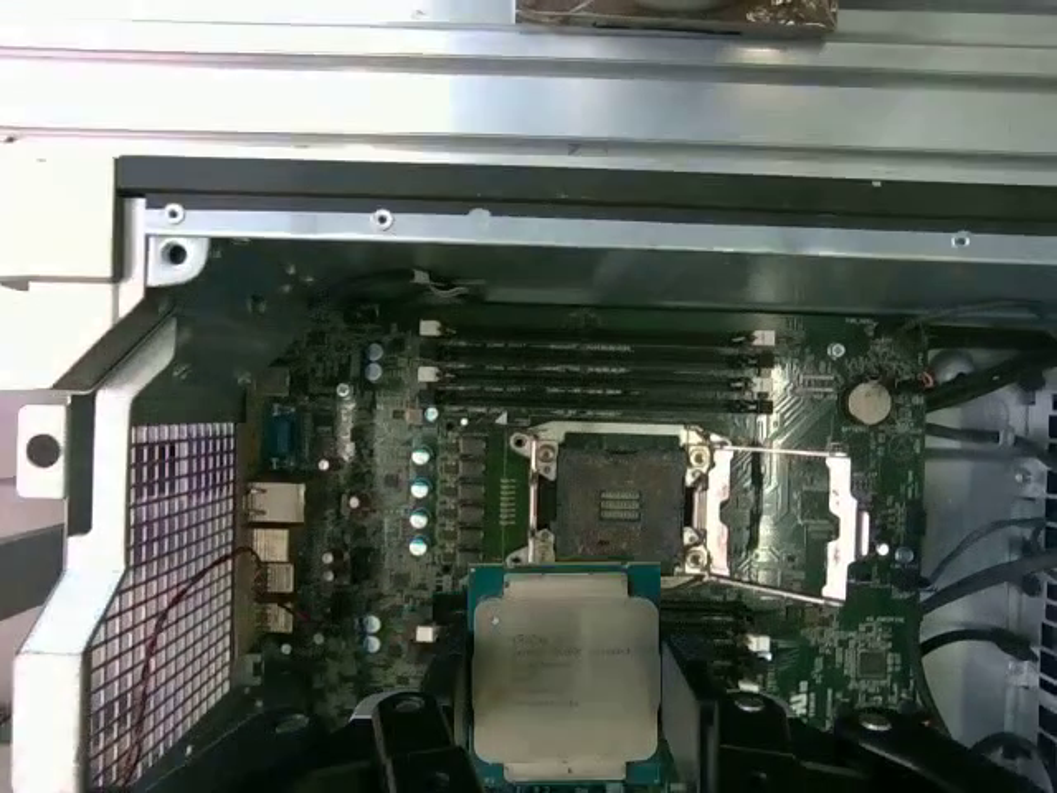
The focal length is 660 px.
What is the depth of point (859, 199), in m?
0.154
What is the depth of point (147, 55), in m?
0.323
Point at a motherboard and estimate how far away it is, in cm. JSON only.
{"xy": [739, 453], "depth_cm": 30.6}
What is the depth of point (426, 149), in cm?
32.3
